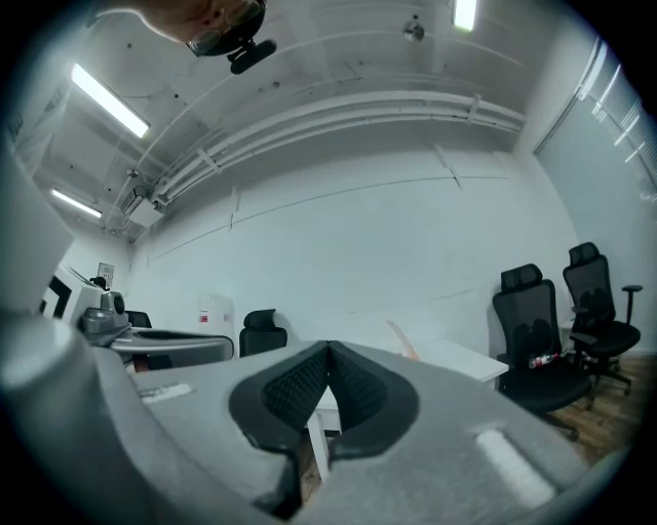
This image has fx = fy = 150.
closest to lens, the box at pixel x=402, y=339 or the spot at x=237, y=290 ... the box at pixel x=402, y=339
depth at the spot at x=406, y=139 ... 1.49 m
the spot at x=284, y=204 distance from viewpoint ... 1.54 m
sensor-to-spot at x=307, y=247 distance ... 1.34 m
